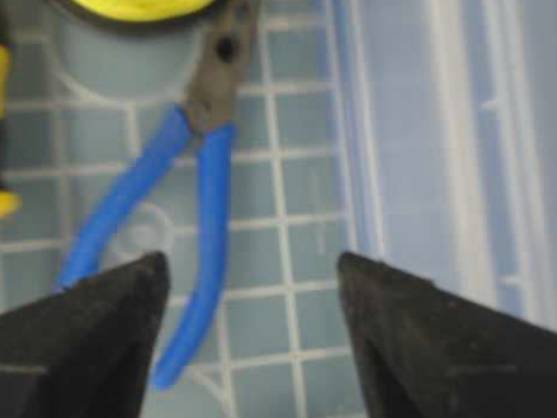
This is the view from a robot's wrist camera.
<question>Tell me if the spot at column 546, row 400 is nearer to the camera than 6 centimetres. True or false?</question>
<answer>false</answer>
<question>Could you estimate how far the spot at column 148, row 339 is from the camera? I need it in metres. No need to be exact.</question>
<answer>approx. 0.14 metres</answer>
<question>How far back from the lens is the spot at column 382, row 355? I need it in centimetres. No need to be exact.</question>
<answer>approx. 13 centimetres</answer>
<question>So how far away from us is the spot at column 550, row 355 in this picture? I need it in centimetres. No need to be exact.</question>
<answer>approx. 9 centimetres</answer>
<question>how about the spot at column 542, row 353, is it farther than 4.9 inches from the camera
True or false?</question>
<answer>false</answer>
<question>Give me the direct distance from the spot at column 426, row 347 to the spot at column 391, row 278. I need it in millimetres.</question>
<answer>approx. 30 millimetres</answer>
